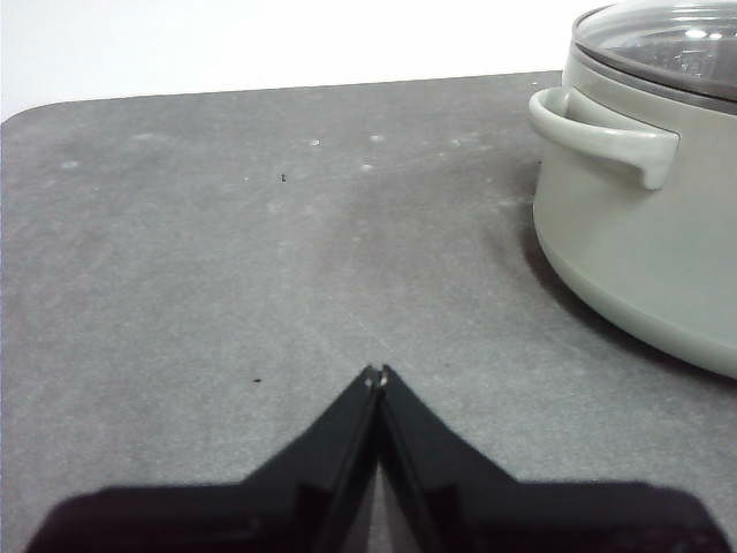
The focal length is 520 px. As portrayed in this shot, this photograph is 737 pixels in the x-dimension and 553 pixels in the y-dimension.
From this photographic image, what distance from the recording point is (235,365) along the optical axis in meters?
0.282

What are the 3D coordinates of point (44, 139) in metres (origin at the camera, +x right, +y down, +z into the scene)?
(-0.363, -0.150, 0.573)

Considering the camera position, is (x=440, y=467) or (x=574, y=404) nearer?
(x=440, y=467)

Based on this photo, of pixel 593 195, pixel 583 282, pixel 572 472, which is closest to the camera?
pixel 572 472

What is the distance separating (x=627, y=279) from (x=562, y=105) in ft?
0.299

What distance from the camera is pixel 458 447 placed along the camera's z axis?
0.089m

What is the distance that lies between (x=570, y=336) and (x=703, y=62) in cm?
20.9

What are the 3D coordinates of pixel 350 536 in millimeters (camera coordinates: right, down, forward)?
(-5, 45, 92)

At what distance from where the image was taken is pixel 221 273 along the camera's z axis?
13.89 inches

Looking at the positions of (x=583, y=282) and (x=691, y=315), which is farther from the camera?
(x=583, y=282)

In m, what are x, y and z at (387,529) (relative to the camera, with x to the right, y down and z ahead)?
(0.004, 0.100, 0.208)

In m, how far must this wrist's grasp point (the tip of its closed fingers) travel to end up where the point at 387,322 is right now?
0.176

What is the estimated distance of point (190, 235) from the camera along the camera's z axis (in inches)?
15.50

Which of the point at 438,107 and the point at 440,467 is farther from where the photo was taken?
the point at 438,107

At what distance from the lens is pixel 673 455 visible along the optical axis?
231mm

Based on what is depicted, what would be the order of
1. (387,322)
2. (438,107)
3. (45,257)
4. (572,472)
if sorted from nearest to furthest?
(572,472) < (387,322) < (45,257) < (438,107)

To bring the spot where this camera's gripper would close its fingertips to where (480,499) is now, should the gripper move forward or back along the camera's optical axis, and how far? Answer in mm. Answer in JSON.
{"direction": "back", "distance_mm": 78}

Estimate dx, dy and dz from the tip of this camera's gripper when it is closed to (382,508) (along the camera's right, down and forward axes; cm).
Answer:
(0.3, 6.8, 8.2)

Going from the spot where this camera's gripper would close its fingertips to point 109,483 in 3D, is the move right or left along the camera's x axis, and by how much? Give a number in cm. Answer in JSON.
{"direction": "left", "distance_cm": 11.6}

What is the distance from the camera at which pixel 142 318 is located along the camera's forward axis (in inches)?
12.49

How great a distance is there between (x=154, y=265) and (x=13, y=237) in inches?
5.17

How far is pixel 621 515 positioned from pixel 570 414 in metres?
0.214

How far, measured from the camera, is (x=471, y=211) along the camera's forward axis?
41.3cm

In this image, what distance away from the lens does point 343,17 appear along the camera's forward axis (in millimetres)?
668

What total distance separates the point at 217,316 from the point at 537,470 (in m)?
0.198

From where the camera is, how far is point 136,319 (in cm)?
31.6

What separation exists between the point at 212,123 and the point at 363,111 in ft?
0.567
